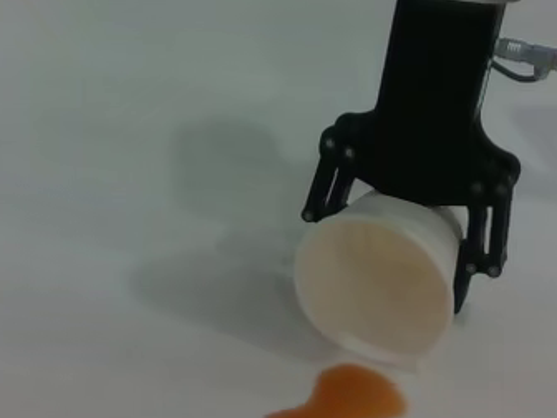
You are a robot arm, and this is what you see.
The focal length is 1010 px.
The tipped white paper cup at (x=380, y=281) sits 44.0 cm from the camera.
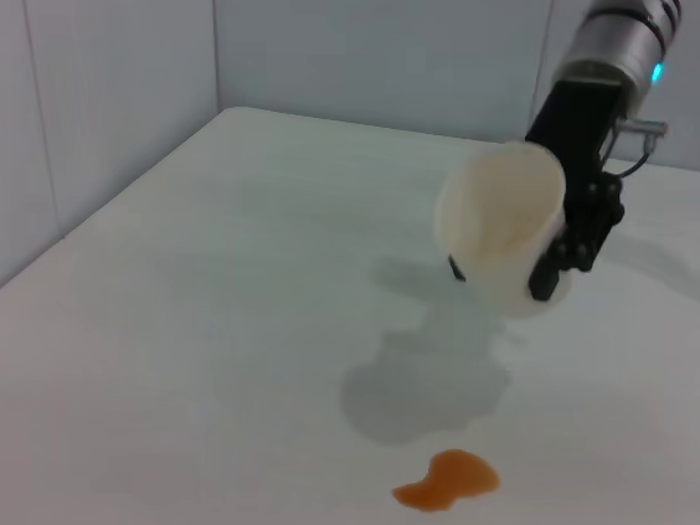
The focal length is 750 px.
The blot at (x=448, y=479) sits 42.8 cm from the camera.
